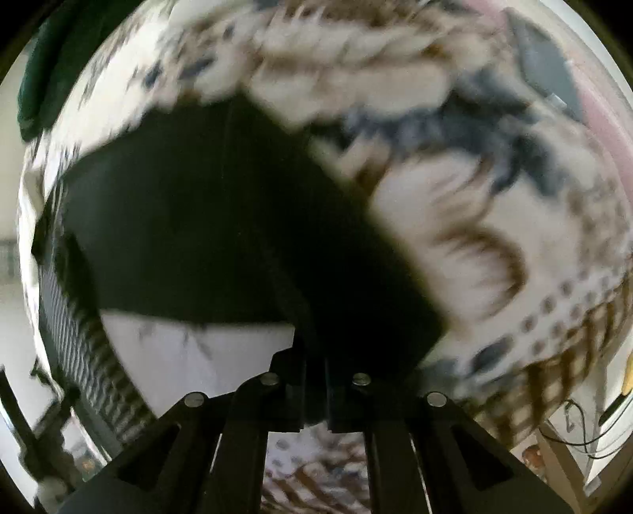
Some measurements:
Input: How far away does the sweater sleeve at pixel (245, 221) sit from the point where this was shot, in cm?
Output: About 10 cm from the camera.
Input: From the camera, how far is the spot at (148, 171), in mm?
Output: I'd say 107 mm.
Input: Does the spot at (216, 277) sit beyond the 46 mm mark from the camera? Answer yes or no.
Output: Yes.
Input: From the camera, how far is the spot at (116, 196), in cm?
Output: Close to 12 cm.
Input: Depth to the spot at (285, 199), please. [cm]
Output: It's 9 cm away.
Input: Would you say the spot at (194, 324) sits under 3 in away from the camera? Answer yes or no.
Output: No.
